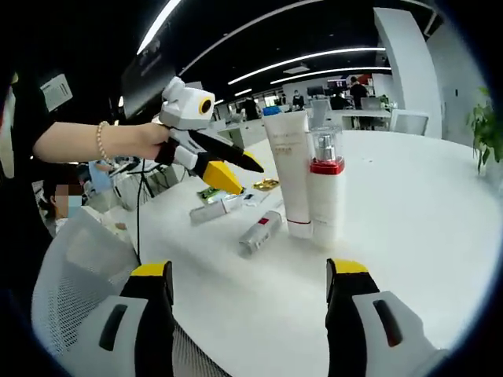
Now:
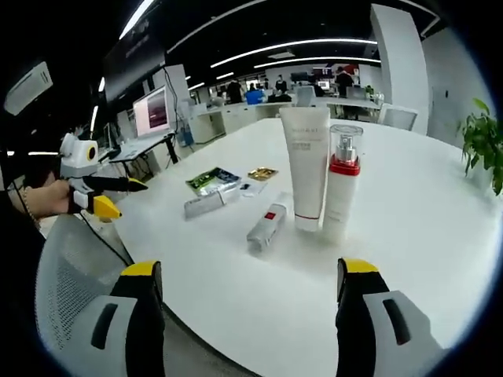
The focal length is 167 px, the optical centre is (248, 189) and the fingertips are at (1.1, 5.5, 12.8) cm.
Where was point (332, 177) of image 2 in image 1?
[312, 178]
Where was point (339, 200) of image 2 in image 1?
[323, 201]
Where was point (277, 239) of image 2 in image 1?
[270, 244]
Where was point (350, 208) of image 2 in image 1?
[336, 210]
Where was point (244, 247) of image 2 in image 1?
[238, 250]
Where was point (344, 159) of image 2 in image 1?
[323, 159]
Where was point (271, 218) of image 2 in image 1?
[263, 223]
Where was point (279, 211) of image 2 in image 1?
[272, 217]
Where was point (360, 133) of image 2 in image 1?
[338, 131]
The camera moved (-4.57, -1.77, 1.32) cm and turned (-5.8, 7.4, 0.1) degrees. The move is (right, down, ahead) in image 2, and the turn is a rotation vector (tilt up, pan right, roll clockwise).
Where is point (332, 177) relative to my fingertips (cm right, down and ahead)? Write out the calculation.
Same point in image 1: (312, 178)
Lens distortion: too large to triangulate
Depth ≈ 17.4 cm
Right of the camera ≈ 9.5 cm
Down from the camera ≈ -1.3 cm
Offset = (right, down, depth) - fingertips = (9.5, -1.3, 17.4) - (1.1, 5.5, 12.8) = (8.4, -6.8, 4.6) cm
Between the fingers? no
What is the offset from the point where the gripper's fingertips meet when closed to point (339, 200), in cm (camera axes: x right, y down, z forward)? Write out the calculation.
Same point in image 1: (323, 201)
Lens distortion: too large to triangulate
Depth ≈ 18.0 cm
Right of the camera ≈ 11.0 cm
Down from the camera ≈ 1.4 cm
Offset = (right, down, depth) - fingertips = (11.0, 1.4, 18.0) - (1.1, 5.5, 12.8) = (9.9, -4.1, 5.2) cm
Between the fingers? no
